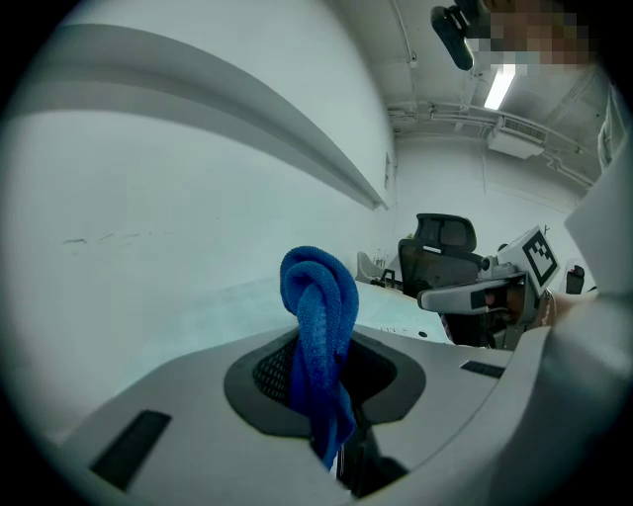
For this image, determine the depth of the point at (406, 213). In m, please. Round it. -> About 2.5 m.
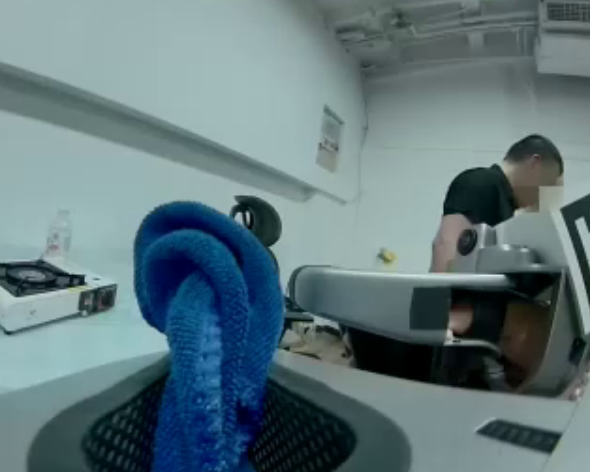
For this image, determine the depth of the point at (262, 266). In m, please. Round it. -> About 0.1 m.
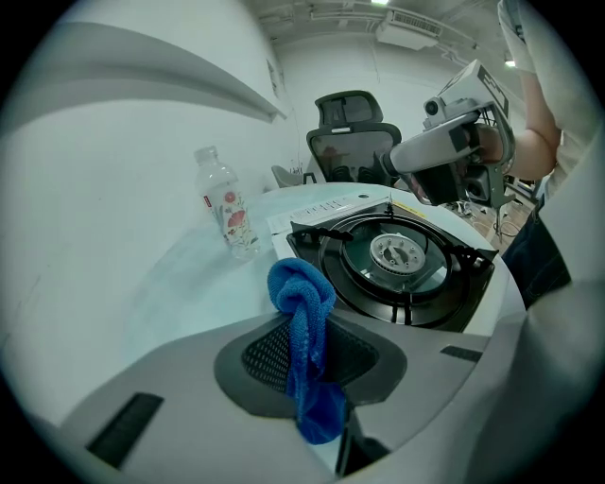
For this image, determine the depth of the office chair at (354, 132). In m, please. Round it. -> About 0.5 m.
